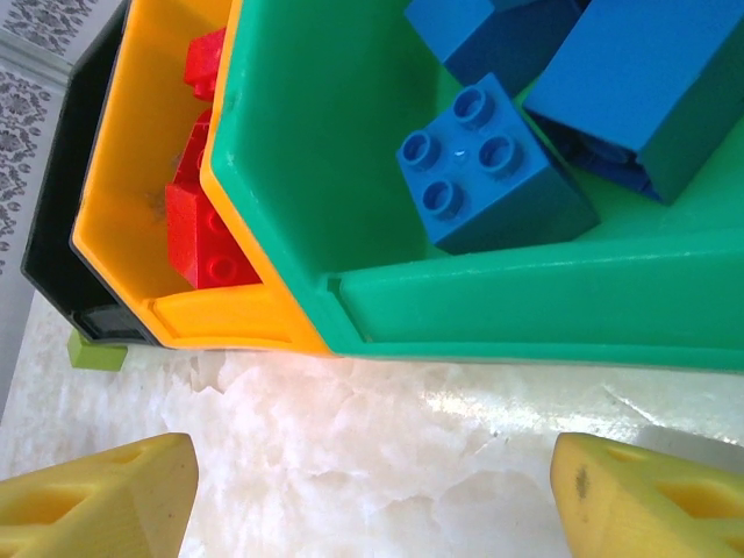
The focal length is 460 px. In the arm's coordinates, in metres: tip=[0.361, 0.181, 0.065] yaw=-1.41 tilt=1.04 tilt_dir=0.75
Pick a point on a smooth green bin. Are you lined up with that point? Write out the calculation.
Smooth green bin: pixel (331, 81)
Where the gripper would land if it went straight down: (502, 453)
Offset right in the image ≈ -0.010 m
Offset up in the image ≈ 0.100 m
Image right, in the arm's axes = (cos(yaw), sin(yaw)) = (cos(-1.41), sin(-1.41)) = (0.160, -0.987)
Image up, in the arm's axes = (-sin(yaw), cos(yaw)) = (0.987, 0.160)
Move = offset right × image right + offset up × image up = -0.010 × (0.160, -0.987) + 0.100 × (0.987, 0.160) = (0.097, 0.026) m
Target = tip + move = (0.361, 0.181) + (0.097, 0.026) = (0.458, 0.207) m
Length of the move = √(0.097² + 0.026²) = 0.100 m
Lined up (within 0.02 m)? 0.100 ≥ 0.02, so no
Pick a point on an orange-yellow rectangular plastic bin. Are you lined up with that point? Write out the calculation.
Orange-yellow rectangular plastic bin: pixel (151, 113)
Where the gripper would land if it went straight down: (502, 453)
Offset right in the image ≈ -0.125 m
Offset up in the image ≈ 0.151 m
Image right, in the arm's axes = (cos(yaw), sin(yaw)) = (cos(-1.41), sin(-1.41)) = (0.160, -0.987)
Image up, in the arm's axes = (-sin(yaw), cos(yaw)) = (0.987, 0.160)
Move = offset right × image right + offset up × image up = -0.125 × (0.160, -0.987) + 0.151 × (0.987, 0.160) = (0.129, 0.148) m
Target = tip + move = (0.361, 0.181) + (0.129, 0.148) = (0.490, 0.329) m
Length of the move = √(0.129² + 0.148²) = 0.196 m
Lined up (within 0.02 m)? 0.196 ≥ 0.02, so no
